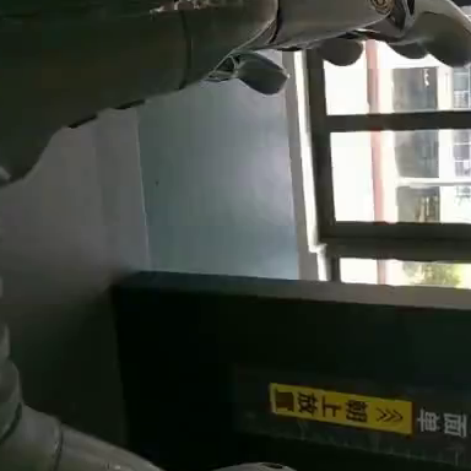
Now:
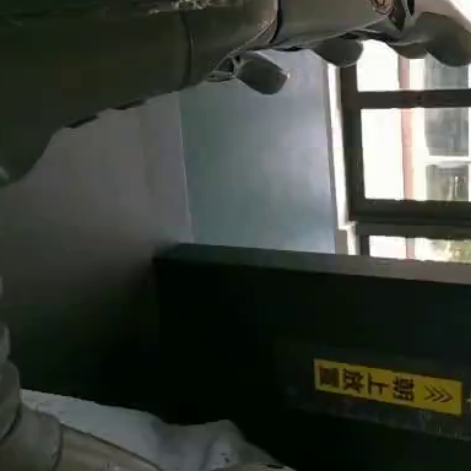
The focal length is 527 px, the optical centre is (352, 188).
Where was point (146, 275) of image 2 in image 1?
[103, 302]
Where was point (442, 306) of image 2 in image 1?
[391, 328]
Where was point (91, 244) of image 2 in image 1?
[45, 273]
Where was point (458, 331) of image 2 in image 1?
[407, 352]
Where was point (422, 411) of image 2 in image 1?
[374, 431]
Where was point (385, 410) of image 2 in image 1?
[338, 431]
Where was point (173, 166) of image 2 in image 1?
[132, 193]
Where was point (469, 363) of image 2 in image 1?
[418, 383]
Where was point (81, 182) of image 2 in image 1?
[36, 211]
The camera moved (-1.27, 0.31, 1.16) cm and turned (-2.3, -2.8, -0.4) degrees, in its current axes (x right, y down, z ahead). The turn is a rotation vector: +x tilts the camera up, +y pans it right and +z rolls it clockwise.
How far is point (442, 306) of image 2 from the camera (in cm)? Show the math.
In image 1: (391, 328)
Lens distortion: small
With the camera's turn undone = (391, 328) rotated by (2.3, 2.8, 0.4) degrees = (416, 307)
Disparity in x = 416 - 442 = -26 px
Pixels from centre = 416 - 352 = 64 px
Depth = (focal length * move right - pixels from centre * move ahead) / disparity = (527 * (-1.27) - 64 * 1.16) / (-26) = (-669.29 - 74.24) / (-26) = -743.53 / (-26) = 28.6 cm
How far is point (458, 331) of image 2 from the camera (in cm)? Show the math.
In image 1: (407, 352)
Lens distortion: small
With the camera's turn undone = (407, 352) rotated by (2.3, 2.8, 0.4) degrees = (431, 330)
Disparity in x = 431 - 458 = -27 px
Pixels from centre = 431 - 352 = 79 px
Depth = (focal length * move right - pixels from centre * move ahead) / disparity = (527 * (-1.27) - 79 * 1.16) / (-27) = (-669.29 - 91.64) / (-27) = -760.93 / (-27) = 28.2 cm
